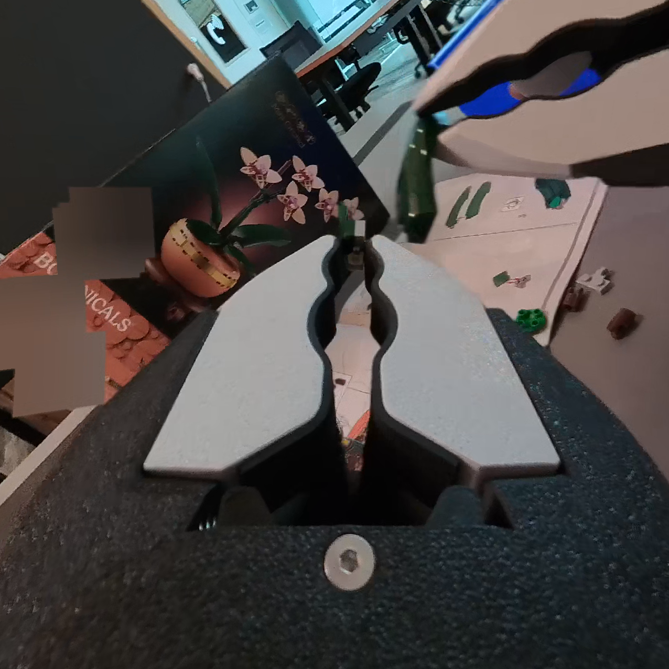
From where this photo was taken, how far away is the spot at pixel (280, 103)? 0.335 meters
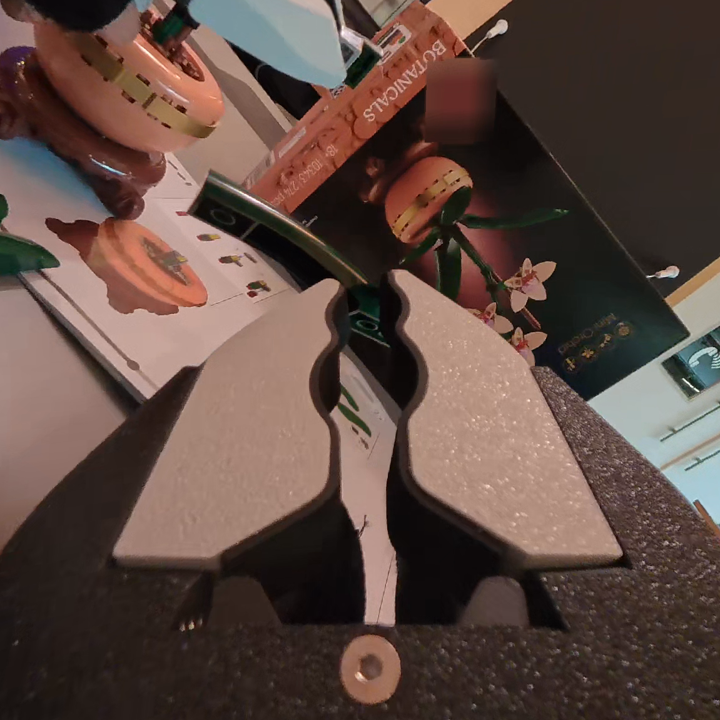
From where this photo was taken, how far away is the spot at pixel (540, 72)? 0.404 meters
